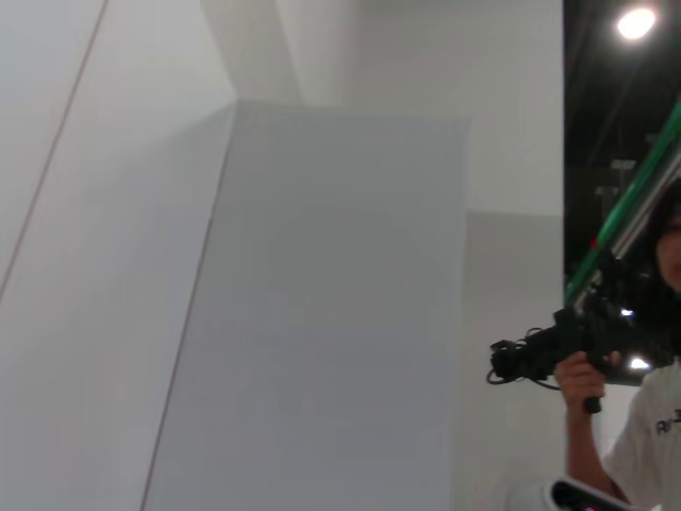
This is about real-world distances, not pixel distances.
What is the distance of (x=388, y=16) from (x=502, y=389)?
1.338m

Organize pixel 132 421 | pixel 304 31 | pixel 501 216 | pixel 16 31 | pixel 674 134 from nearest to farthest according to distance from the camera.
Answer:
pixel 16 31, pixel 132 421, pixel 304 31, pixel 501 216, pixel 674 134

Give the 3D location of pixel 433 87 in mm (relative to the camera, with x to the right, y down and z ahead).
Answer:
(333, -566, 2162)

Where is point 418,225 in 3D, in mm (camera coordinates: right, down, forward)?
(129, -50, 975)

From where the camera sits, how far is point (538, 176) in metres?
2.009

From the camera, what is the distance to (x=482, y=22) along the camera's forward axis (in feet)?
7.421

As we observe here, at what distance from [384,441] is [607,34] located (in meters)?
3.323

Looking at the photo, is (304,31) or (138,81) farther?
(304,31)

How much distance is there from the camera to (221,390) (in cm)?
87.4

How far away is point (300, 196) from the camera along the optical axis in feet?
3.274

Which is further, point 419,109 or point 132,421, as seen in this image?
point 419,109

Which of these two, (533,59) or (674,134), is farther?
(674,134)

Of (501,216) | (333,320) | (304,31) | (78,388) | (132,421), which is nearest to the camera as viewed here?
(78,388)

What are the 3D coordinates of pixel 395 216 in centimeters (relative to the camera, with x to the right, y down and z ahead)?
(9.4, -6.3, 98.1)

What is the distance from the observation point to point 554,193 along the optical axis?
6.505 feet

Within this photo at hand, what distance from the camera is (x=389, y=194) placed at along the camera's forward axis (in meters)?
0.998

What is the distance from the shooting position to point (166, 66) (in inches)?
31.87

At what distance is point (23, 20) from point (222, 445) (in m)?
0.547

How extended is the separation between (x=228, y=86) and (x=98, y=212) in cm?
43.0

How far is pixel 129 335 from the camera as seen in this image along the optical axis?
2.456ft

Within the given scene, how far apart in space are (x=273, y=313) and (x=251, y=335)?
0.146 ft

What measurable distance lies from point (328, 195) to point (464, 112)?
1259 millimetres

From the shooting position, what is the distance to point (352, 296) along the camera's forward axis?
36.57 inches
